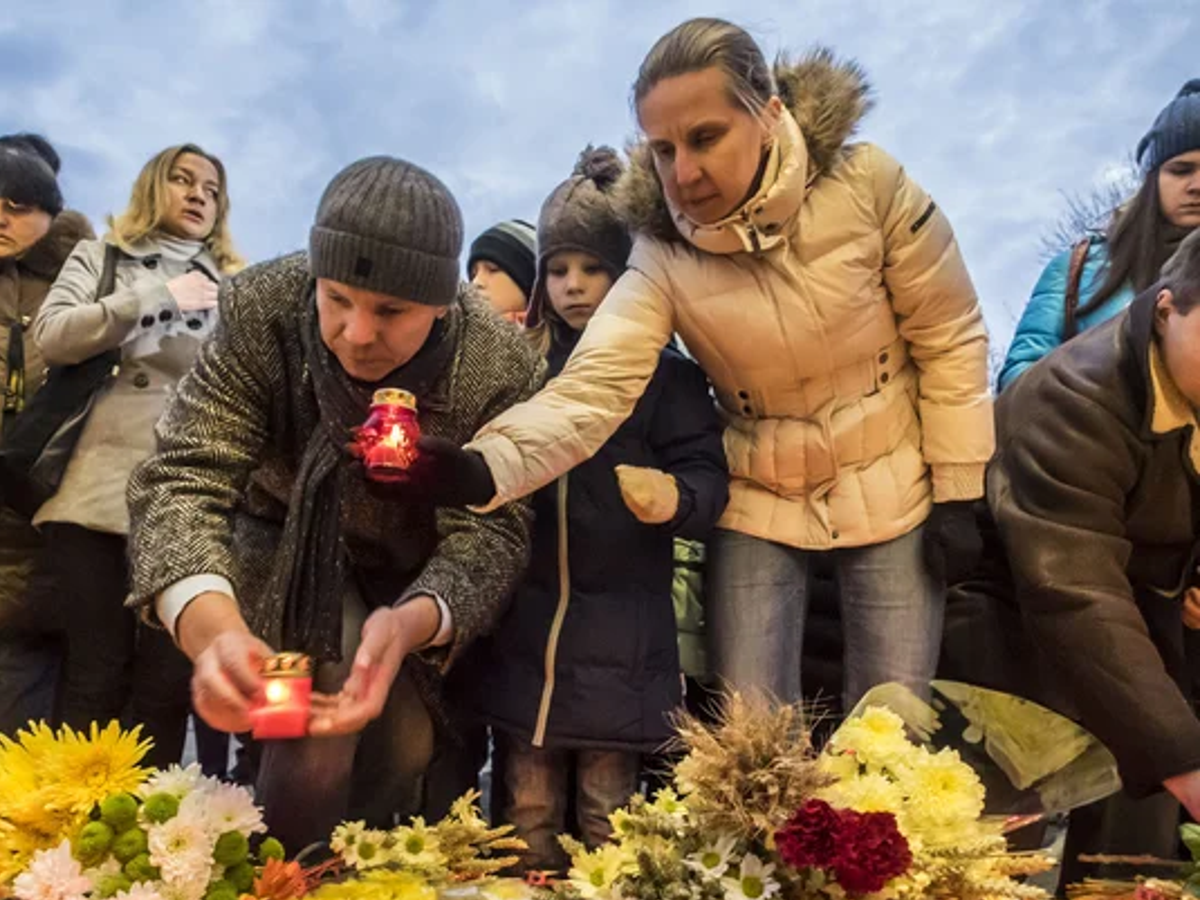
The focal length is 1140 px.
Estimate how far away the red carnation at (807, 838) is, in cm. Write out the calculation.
Opposite edges: (811, 799), (811, 869)
Real size ≈ 7.4 cm
Size in pixels = 869 - 799 = 70 px
Depth = focal length * real size / size in pixels = 1140 * 7.4 / 70 = 120.5 cm
